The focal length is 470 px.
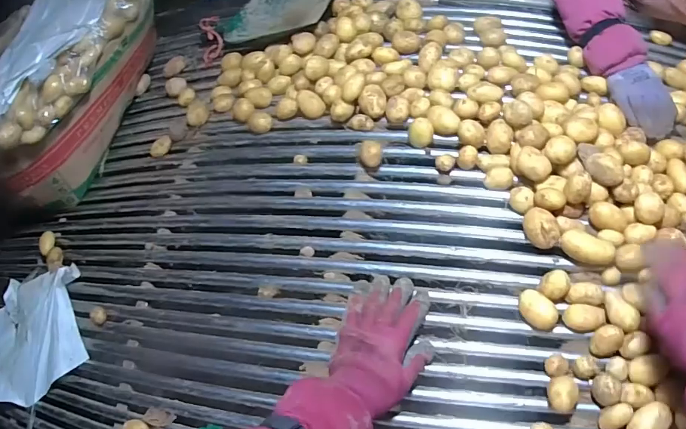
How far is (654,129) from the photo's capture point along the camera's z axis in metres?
0.563

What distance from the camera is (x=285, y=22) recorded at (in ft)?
2.992

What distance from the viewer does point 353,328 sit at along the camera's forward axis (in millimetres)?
522

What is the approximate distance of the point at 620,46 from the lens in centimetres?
58.3

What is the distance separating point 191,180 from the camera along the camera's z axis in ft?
2.574

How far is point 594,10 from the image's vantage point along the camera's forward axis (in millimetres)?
618

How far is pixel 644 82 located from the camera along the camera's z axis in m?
0.567

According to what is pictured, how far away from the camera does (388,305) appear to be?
0.533 m
